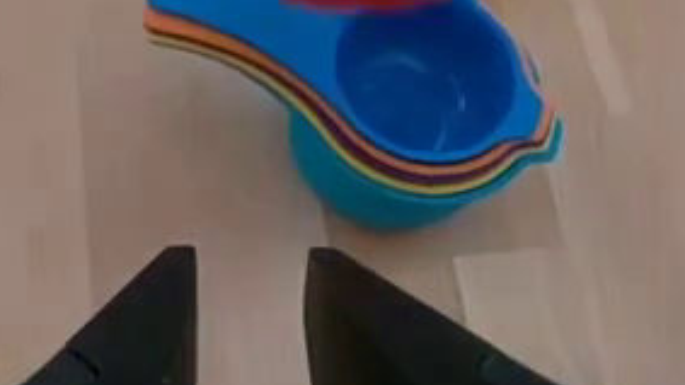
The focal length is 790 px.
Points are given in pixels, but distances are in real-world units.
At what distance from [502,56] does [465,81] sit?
0.052 ft

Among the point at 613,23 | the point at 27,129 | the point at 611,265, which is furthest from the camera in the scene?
the point at 613,23

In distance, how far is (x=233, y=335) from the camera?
288mm

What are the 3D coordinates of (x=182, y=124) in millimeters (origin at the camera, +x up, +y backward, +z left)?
(27, -312, 64)

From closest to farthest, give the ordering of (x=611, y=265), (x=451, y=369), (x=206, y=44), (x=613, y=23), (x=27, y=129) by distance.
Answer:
(x=451, y=369) < (x=206, y=44) < (x=27, y=129) < (x=611, y=265) < (x=613, y=23)

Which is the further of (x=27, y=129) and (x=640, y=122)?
(x=640, y=122)

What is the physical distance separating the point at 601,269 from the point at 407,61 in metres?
0.11

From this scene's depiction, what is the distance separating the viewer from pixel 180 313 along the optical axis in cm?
8.4

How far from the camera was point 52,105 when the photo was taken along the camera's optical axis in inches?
11.89

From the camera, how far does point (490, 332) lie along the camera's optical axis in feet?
1.02

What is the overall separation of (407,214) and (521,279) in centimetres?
5.9

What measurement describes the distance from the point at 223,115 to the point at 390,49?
0.07m

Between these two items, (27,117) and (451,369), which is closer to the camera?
(451,369)

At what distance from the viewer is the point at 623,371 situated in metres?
0.31

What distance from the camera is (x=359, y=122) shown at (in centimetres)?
26.5

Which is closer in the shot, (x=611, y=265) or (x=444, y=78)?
(x=444, y=78)

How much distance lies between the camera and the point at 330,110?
0.27 m

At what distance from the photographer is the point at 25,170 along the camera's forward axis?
0.29m

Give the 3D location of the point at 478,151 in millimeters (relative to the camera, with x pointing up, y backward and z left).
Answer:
(13, -267, -42)

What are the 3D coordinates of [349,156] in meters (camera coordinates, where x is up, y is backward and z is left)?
(0.012, -0.268, -0.001)

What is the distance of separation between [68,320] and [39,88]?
0.10 metres

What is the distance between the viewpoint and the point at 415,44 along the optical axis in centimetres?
29.7

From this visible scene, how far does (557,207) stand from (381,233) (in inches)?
2.85
